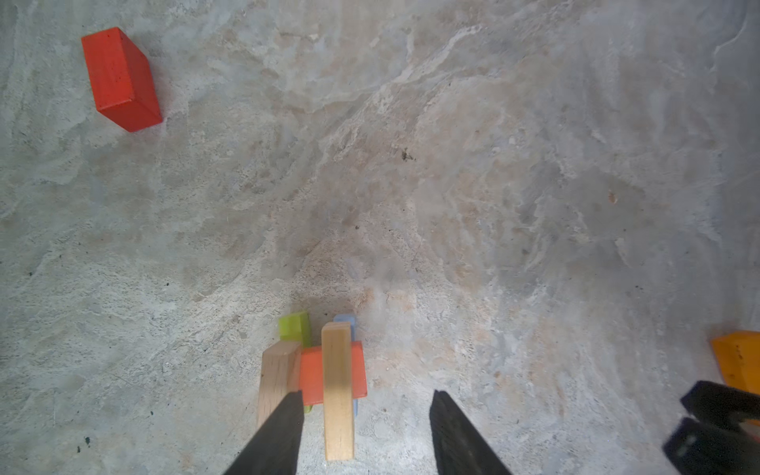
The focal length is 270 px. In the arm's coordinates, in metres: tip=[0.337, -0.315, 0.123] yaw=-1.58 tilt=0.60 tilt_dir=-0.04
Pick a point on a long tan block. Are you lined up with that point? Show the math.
Long tan block: pixel (337, 391)
Spot straight below the gripper: (362, 357)
Offset right in the image ≈ -0.013 m
Offset up in the image ≈ -0.008 m
Image right, in the arm's axes = (cos(yaw), sin(yaw)) = (cos(-1.58), sin(-1.58)) = (-0.009, -1.000)
Image up, in the arm's axes = (-sin(yaw), cos(yaw)) = (1.000, -0.009)
Move = offset right × image right + offset up × image up = -0.013 × (-0.009, -1.000) + (-0.008) × (1.000, -0.009) = (-0.008, 0.013) m
New position = tip + move = (0.337, -0.315) + (-0.008, 0.013) = (0.329, -0.302) m
Distance to move = √((-0.008)² + 0.013²) = 0.015 m
Lined up (within 0.02 m)? 0.015 < 0.02, so yes
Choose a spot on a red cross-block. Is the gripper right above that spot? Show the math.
Red cross-block: pixel (313, 374)
Spot straight below the gripper: (362, 357)
Offset right in the image ≈ -0.030 m
Offset up in the image ≈ -0.008 m
Image right, in the arm's axes = (cos(yaw), sin(yaw)) = (cos(-1.58), sin(-1.58)) = (-0.009, -1.000)
Image up, in the arm's axes = (-sin(yaw), cos(yaw)) = (1.000, -0.009)
Move = offset right × image right + offset up × image up = -0.030 × (-0.009, -1.000) + (-0.008) × (1.000, -0.009) = (-0.008, 0.030) m
New position = tip + move = (0.337, -0.315) + (-0.008, 0.030) = (0.329, -0.285) m
Distance to move = √((-0.008)² + 0.030²) = 0.031 m
Lined up (within 0.02 m)? 0.031 ≥ 0.02, so no
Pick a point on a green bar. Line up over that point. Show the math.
Green bar: pixel (294, 329)
Spot straight below the gripper: (362, 357)
Offset right in the image ≈ -0.046 m
Offset up in the image ≈ 0.016 m
Image right, in the arm's axes = (cos(yaw), sin(yaw)) = (cos(-1.58), sin(-1.58)) = (-0.009, -1.000)
Image up, in the arm's axes = (-sin(yaw), cos(yaw)) = (1.000, -0.009)
Move = offset right × image right + offset up × image up = -0.046 × (-0.009, -1.000) + 0.016 × (1.000, -0.009) = (0.016, 0.046) m
New position = tip + move = (0.337, -0.315) + (0.016, 0.046) = (0.353, -0.269) m
Distance to move = √(0.016² + 0.046²) = 0.049 m
Lined up before moving (within 0.02 m)? 0.049 ≥ 0.02, so no
